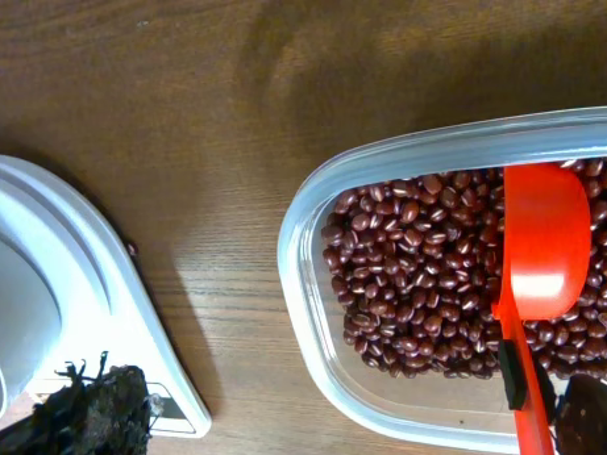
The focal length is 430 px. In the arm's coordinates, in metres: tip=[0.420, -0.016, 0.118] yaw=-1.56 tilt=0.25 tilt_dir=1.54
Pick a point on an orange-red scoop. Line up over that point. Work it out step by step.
Orange-red scoop: at (545, 203)
Where the gripper would land: (410, 249)
Gap right in the picture ≈ 0.042 m
Gap up in the picture ≈ 0.027 m
Picture right, in the arm's axes = (cos(yaw), sin(yaw)) = (cos(-1.56), sin(-1.56)) = (0.011, -1.000)
Picture up, in the arm's axes = (-sin(yaw), cos(yaw)) = (1.000, 0.011)
Move = gap right × picture right + gap up × picture up = 0.042 × (0.011, -1.000) + 0.027 × (1.000, 0.011) = (0.027, -0.042) m
Goal = tip + move = (0.420, -0.016) + (0.027, -0.042) = (0.447, -0.058) m
Distance to move = √(0.027² + (-0.042)²) = 0.050 m
Lined up already (within 0.02 m)? 0.050 ≥ 0.02, so no
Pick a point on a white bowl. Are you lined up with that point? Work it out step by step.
White bowl: at (1, 322)
Where the gripper would land: (410, 249)
Gap right in the picture ≈ -0.201 m
Gap up in the picture ≈ -0.058 m
Picture right, in the arm's axes = (cos(yaw), sin(yaw)) = (cos(-1.56), sin(-1.56)) = (0.011, -1.000)
Picture up, in the arm's axes = (-sin(yaw), cos(yaw)) = (1.000, 0.011)
Move = gap right × picture right + gap up × picture up = -0.201 × (0.011, -1.000) + (-0.058) × (1.000, 0.011) = (-0.060, 0.200) m
Goal = tip + move = (0.420, -0.016) + (-0.060, 0.200) = (0.360, 0.184) m
Distance to move = √((-0.060)² + 0.200²) = 0.209 m
Lined up (within 0.02 m)? 0.209 ≥ 0.02, so no
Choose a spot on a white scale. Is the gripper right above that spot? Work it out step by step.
White scale: at (8, 199)
Where the gripper would land: (410, 249)
Gap right in the picture ≈ -0.218 m
Gap up in the picture ≈ -0.006 m (measured parallel to the ground, though from here the point appears above the landing spot)
Picture right, in the arm's axes = (cos(yaw), sin(yaw)) = (cos(-1.56), sin(-1.56)) = (0.011, -1.000)
Picture up, in the arm's axes = (-sin(yaw), cos(yaw)) = (1.000, 0.011)
Move = gap right × picture right + gap up × picture up = -0.218 × (0.011, -1.000) + (-0.006) × (1.000, 0.011) = (-0.008, 0.218) m
Goal = tip + move = (0.420, -0.016) + (-0.008, 0.218) = (0.412, 0.202) m
Distance to move = √((-0.008)² + 0.218²) = 0.218 m
Lined up (within 0.02 m)? 0.218 ≥ 0.02, so no
